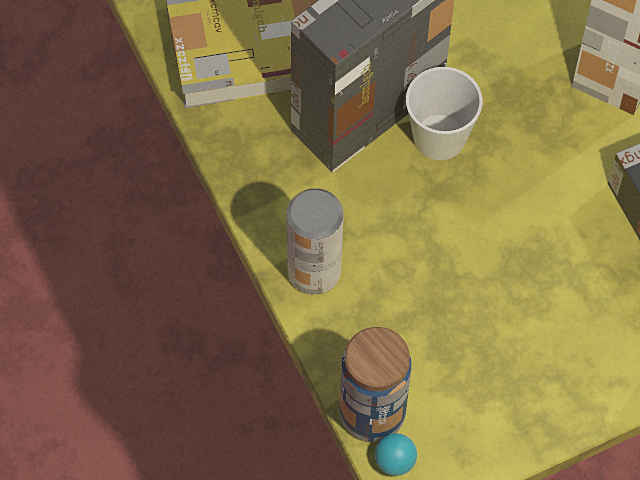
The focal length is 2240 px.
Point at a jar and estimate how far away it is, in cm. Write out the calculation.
Location: (374, 383)
Opposite edges: (341, 381), (408, 387)
Span in pixels = sqrt((408 - 341)**2 + (387 - 381)**2) = 67 px
Real span ~ 6.1 cm
Distance = focal length * real span / span in pixels = 2240 * 6.1 / 67 = 203.9 cm
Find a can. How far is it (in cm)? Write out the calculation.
Location: (314, 241)
Opposite edges: (287, 241), (341, 241)
Span in pixels = 341 - 287 = 54 px
Real span ~ 5.1 cm
Distance = focal length * real span / span in pixels = 2240 * 5.1 / 54 = 211.6 cm
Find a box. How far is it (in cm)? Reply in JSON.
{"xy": [360, 69], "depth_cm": 210.8}
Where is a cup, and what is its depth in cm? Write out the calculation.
Location: (442, 111)
Opposite edges: (437, 67), (455, 155)
Span in pixels = sqrt((455 - 437)**2 + (155 - 67)**2) = 90 px
Real span ~ 9.2 cm
Distance = focal length * real span / span in pixels = 2240 * 9.2 / 90 = 229.0 cm
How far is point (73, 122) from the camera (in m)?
3.109
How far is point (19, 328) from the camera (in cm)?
297.4
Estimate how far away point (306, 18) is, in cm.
208.0
